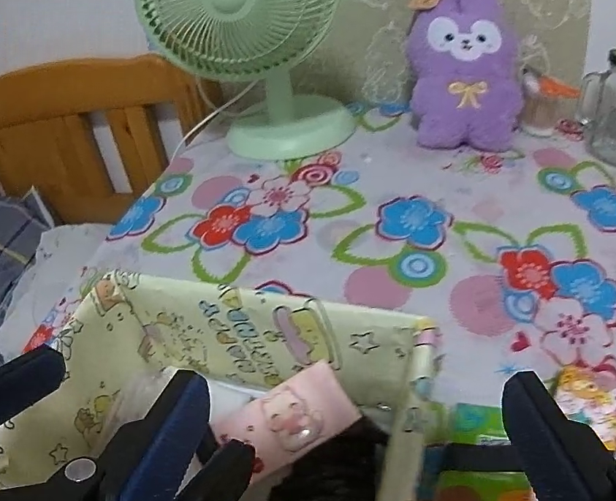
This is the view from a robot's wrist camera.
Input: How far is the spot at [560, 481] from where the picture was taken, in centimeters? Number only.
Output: 7.1
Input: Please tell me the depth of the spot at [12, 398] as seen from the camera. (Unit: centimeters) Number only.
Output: 12.7
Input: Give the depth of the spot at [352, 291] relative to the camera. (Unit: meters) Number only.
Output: 0.367
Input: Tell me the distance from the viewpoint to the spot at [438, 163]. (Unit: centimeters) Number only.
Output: 50.7
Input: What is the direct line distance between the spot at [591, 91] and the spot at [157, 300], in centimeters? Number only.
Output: 55.2
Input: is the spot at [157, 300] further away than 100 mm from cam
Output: Yes
